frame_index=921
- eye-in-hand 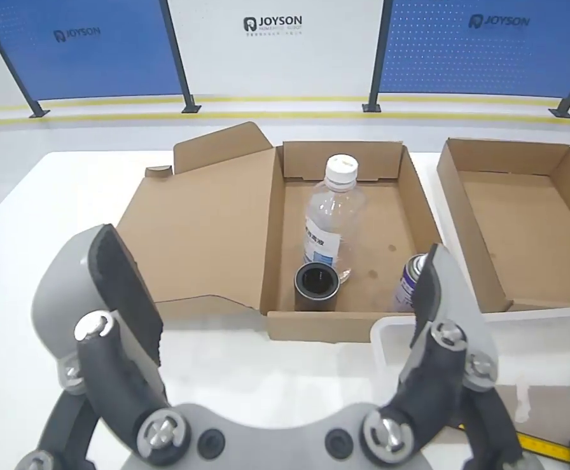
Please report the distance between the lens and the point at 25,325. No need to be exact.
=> 39 cm
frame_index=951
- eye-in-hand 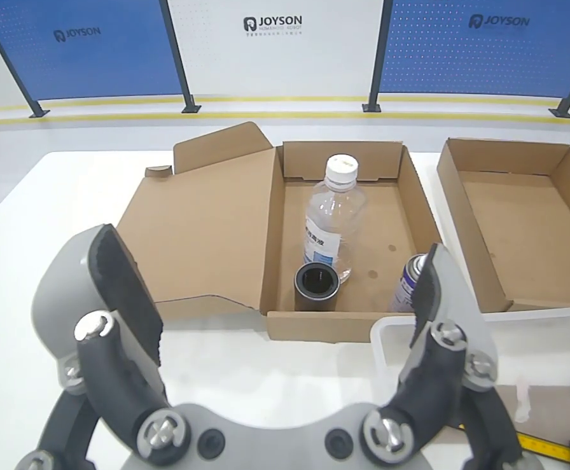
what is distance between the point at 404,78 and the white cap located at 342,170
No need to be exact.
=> 236 cm
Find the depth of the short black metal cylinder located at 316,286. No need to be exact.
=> 36 cm
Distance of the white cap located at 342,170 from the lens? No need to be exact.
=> 29 cm
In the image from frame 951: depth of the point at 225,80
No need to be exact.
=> 234 cm
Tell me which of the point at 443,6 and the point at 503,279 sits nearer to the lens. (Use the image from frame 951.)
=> The point at 503,279
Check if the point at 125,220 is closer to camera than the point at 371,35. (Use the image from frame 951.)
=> Yes
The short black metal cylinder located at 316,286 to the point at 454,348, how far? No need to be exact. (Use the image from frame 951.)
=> 28 cm
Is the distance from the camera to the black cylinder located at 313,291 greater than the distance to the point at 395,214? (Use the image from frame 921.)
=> No
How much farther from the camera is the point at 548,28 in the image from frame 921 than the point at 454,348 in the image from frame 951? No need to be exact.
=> 177 cm
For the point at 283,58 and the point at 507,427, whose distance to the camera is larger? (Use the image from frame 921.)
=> The point at 283,58
